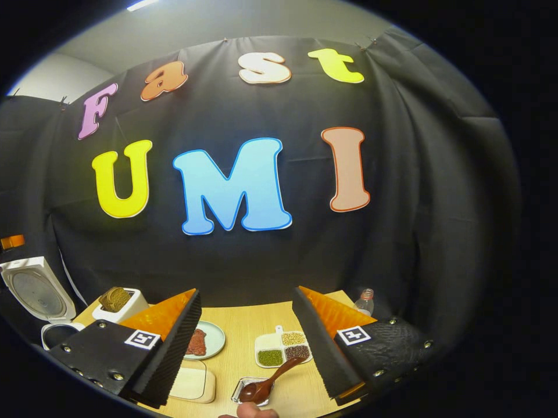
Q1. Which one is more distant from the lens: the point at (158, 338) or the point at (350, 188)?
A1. the point at (350, 188)

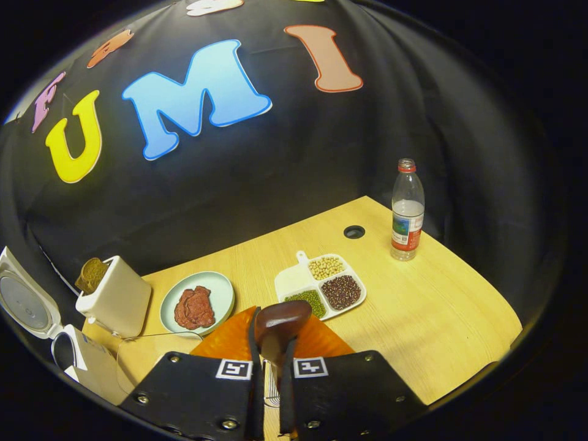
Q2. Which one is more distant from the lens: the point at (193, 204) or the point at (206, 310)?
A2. the point at (193, 204)

